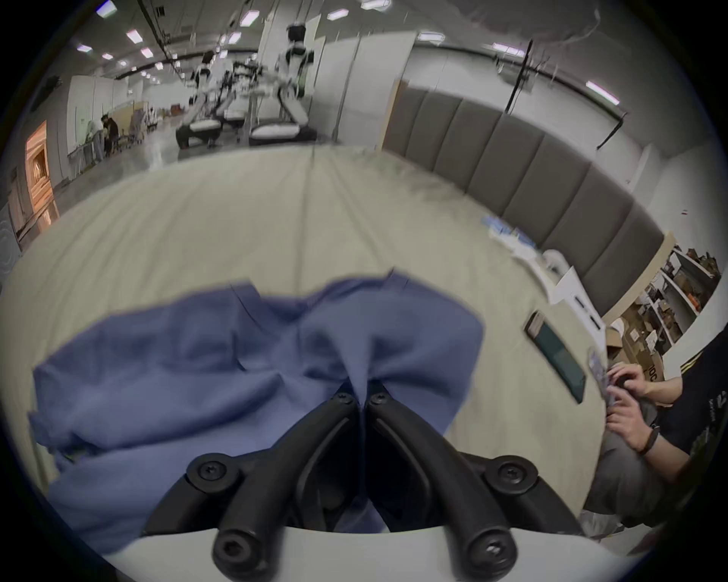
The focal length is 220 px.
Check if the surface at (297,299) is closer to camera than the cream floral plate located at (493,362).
No cream floral plate in view.
Any shirt in view?
Yes.
